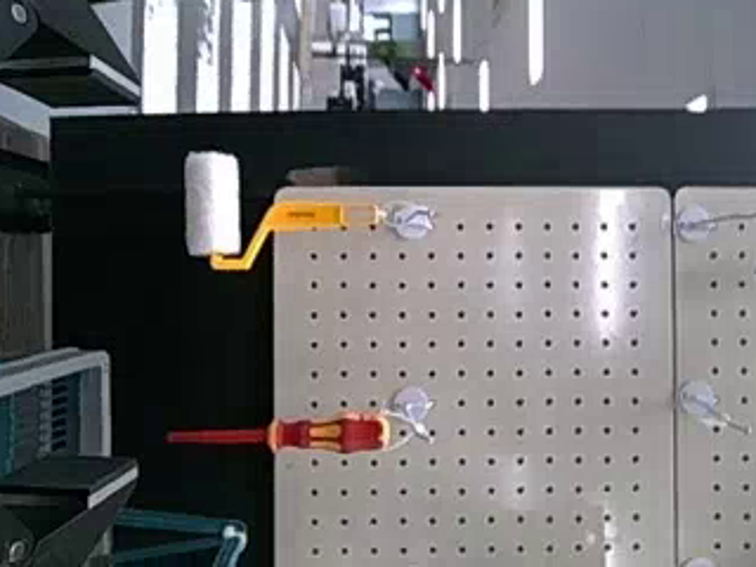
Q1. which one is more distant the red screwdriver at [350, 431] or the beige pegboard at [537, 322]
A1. The beige pegboard.

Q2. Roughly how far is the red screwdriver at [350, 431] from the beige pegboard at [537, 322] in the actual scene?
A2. 8 inches.

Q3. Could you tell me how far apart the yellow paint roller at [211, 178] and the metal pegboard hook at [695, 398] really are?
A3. 20 inches.

